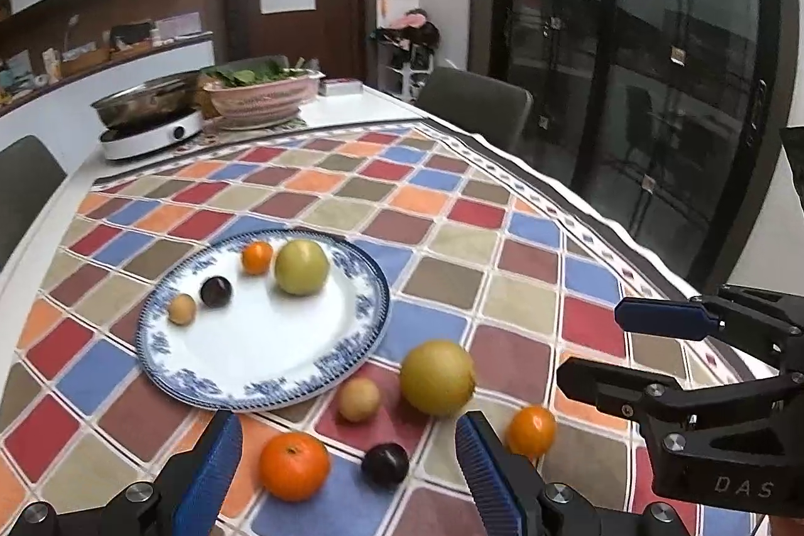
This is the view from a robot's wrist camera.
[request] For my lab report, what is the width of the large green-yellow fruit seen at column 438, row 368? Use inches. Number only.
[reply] 1.8
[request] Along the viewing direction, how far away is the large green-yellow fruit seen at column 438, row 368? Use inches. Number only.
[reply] 8.8
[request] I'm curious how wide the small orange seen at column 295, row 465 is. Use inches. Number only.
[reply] 1.5
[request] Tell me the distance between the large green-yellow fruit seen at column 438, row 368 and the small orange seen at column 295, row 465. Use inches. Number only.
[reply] 3.9
